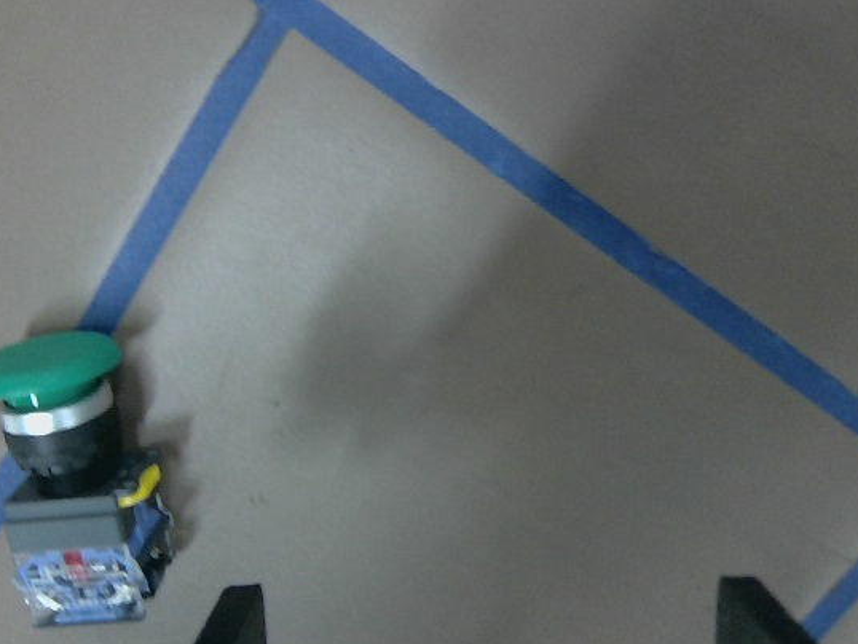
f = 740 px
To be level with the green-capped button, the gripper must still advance 3.7 cm.
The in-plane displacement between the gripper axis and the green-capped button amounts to 11.2 cm to the left and 4.4 cm up.
